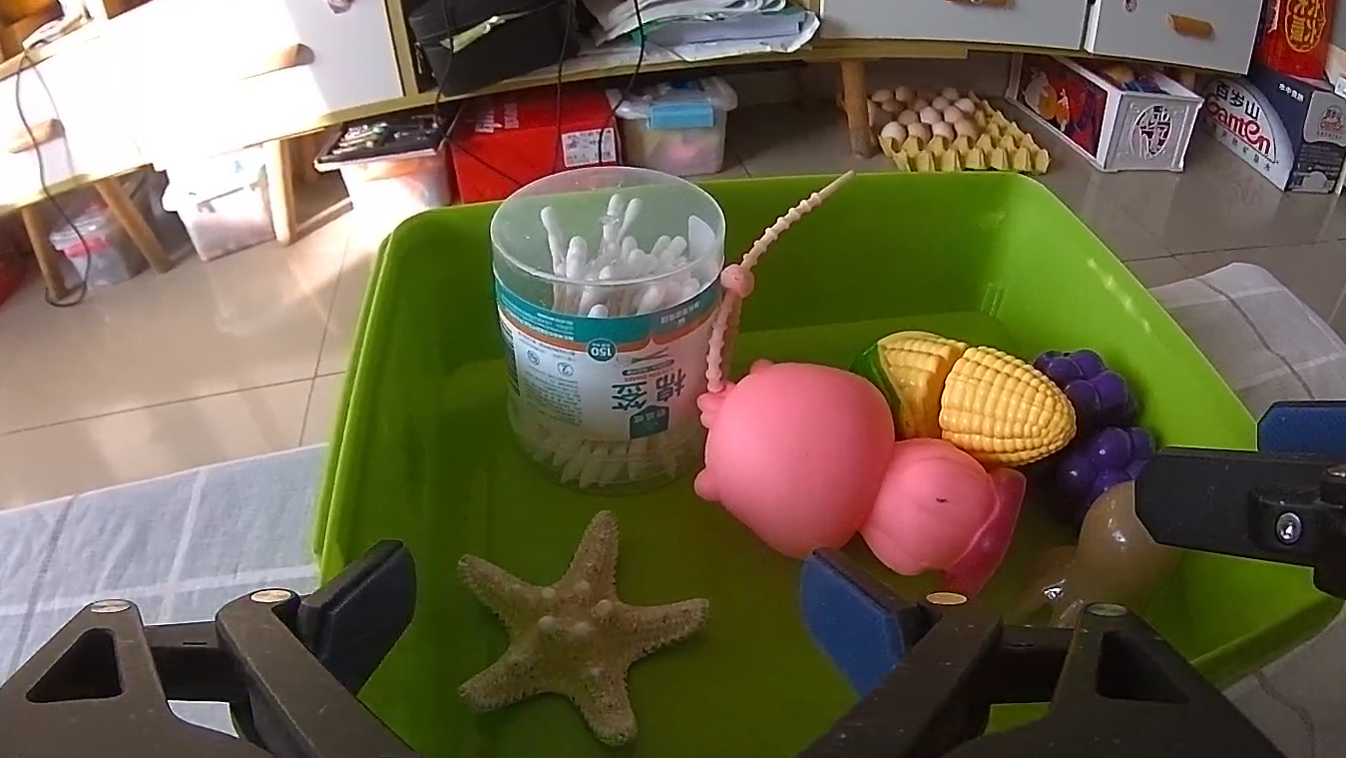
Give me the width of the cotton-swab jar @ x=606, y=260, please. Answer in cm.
Roughly 5.8 cm.
